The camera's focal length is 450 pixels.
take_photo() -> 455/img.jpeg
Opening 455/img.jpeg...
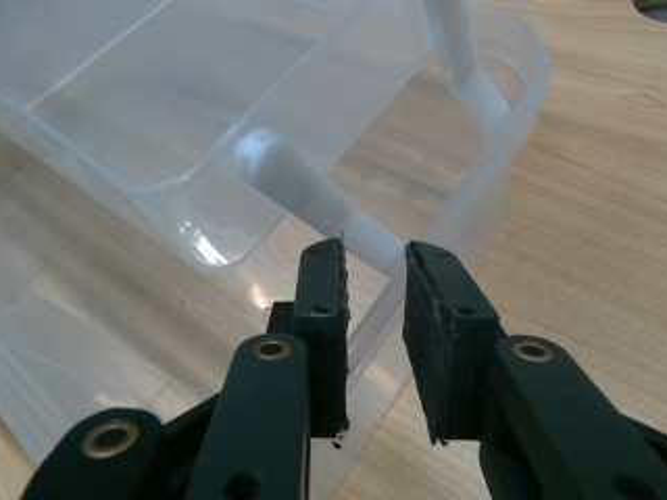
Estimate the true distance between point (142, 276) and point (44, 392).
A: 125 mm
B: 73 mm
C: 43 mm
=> B
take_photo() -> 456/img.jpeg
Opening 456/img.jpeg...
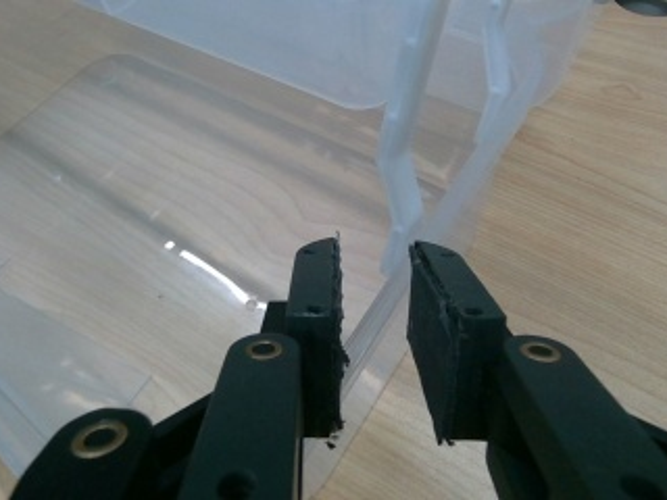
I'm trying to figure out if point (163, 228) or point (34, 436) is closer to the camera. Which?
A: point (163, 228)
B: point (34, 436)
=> B
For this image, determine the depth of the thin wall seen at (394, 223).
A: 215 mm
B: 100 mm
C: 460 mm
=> A
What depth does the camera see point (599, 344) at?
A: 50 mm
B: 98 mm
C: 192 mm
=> C
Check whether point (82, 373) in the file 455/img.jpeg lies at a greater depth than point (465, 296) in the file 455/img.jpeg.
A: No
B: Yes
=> B
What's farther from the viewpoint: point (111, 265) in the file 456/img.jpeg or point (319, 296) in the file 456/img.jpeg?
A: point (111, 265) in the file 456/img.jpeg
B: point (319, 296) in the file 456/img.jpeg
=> A
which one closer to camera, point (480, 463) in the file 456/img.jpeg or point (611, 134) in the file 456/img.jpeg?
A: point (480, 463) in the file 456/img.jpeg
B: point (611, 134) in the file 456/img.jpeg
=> A
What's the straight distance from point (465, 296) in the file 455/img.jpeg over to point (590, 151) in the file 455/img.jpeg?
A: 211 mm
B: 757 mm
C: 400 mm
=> A
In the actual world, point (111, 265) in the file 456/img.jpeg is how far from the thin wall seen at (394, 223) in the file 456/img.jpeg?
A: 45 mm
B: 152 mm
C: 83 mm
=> B
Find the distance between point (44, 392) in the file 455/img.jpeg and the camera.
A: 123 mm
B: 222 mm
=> B
